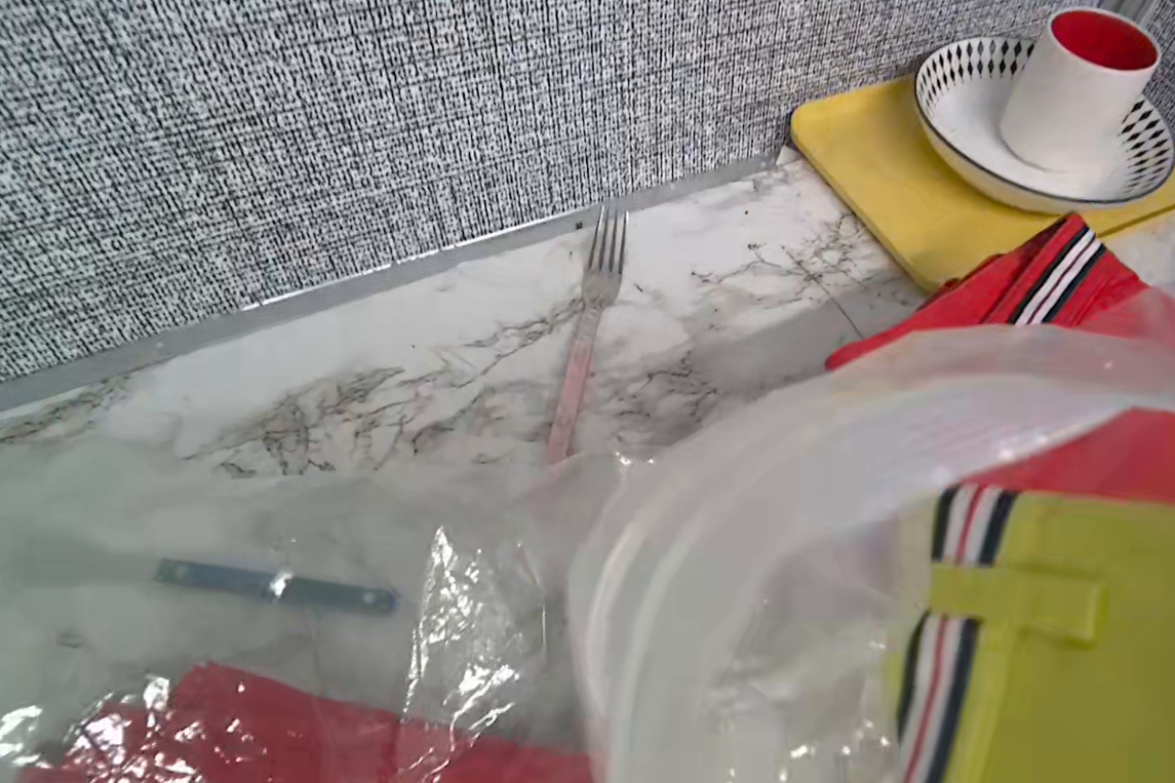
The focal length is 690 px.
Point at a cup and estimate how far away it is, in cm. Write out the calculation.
Position in the image: (1091, 81)
Opposite edges: (1026, 64), (1125, 115)
Apparent span = √((1125 - 1026)² + (115 - 64)²) = 111 px
True span ≈ 7.9 cm
Distance from the camera = focal length × true span / apparent span = 690 × 7.9 / 111 = 49.1 cm
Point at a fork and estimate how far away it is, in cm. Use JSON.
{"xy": [612, 227], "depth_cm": 48.1}
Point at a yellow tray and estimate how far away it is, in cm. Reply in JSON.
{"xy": [940, 227], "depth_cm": 50.4}
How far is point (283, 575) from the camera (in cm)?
33.9
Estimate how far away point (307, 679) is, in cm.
31.7
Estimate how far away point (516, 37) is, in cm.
42.0
